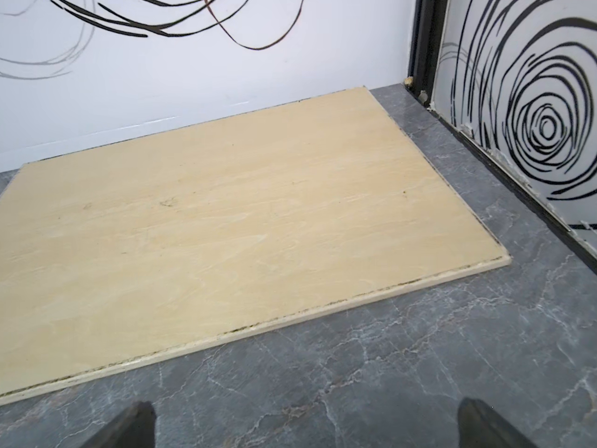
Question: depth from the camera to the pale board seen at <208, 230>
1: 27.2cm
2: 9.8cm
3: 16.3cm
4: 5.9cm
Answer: 1: 27.2cm

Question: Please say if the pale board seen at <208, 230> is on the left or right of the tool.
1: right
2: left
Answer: 2: left

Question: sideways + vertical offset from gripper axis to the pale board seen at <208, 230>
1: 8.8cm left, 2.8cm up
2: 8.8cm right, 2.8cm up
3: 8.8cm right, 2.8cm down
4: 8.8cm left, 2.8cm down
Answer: 4: 8.8cm left, 2.8cm down

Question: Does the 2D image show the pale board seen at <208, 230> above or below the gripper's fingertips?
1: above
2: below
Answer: 1: above

